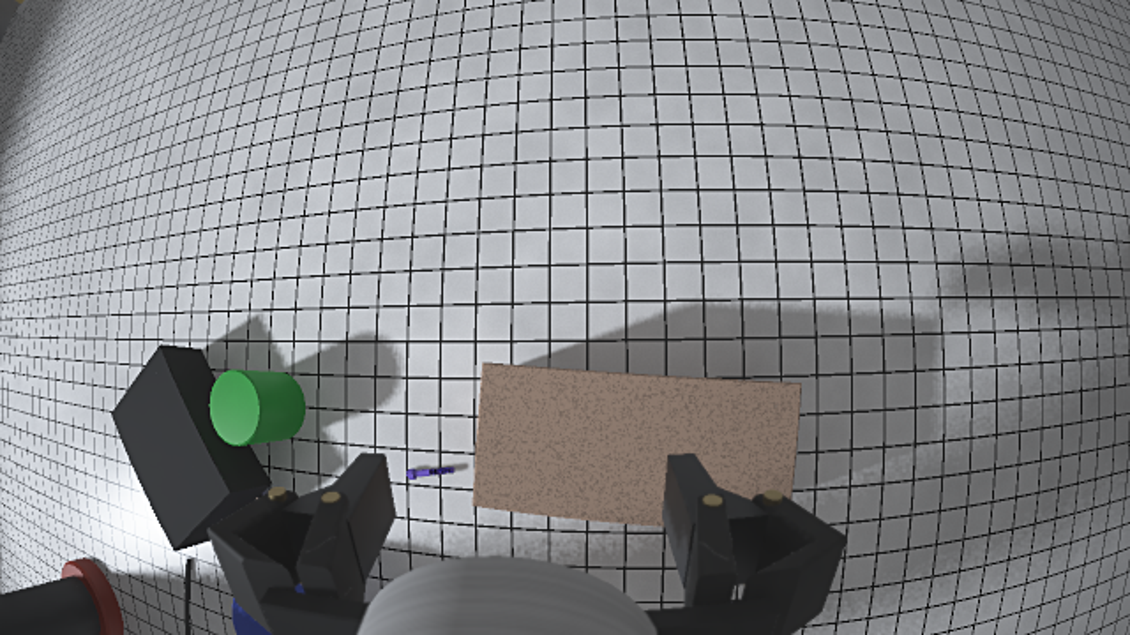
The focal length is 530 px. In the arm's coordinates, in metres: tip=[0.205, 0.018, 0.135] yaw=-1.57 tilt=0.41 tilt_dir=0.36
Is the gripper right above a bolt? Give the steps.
Bolt: pixel (429, 471)
Spot straight below the gripper: (563, 455)
Error right in the image ≈ -0.081 m
Error up in the image ≈ -0.018 m
Image right, in the arm's axes = (cos(yaw), sin(yaw)) = (cos(-1.57), sin(-1.57)) = (0.001, -1.000)
Image up, in the arm's axes = (-sin(yaw), cos(yaw)) = (1.000, 0.001)
Move = error right * image right + error up * image up = -0.081 * (0.001, -1.000) + (-0.018) * (1.000, 0.001) = (-0.018, 0.081) m
New position = tip + move = (0.205, 0.018) + (-0.018, 0.081) = (0.187, 0.099) m
Distance to move = sqrt((-0.018)^2 + 0.081^2) = 0.083 m
Lined up (within 0.02 m)? 0.083 >= 0.02, so no
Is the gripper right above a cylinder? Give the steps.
Cylinder: pixel (256, 406)
Spot straight below the gripper: (563, 455)
Error right in the image ≈ -0.169 m
Error up in the image ≈ 0.015 m
Image right, in the arm's axes = (cos(yaw), sin(yaw)) = (cos(-1.57), sin(-1.57)) = (0.001, -1.000)
Image up, in the arm's axes = (-sin(yaw), cos(yaw)) = (1.000, 0.001)
Move = error right * image right + error up * image up = -0.169 * (0.001, -1.000) + 0.015 * (1.000, 0.001) = (0.015, 0.169) m
New position = tip + move = (0.205, 0.018) + (0.015, 0.169) = (0.220, 0.187) m
Distance to move = sqrt(0.015^2 + 0.169^2) = 0.170 m
Lined up (within 0.02 m)? 0.170 >= 0.02, so no
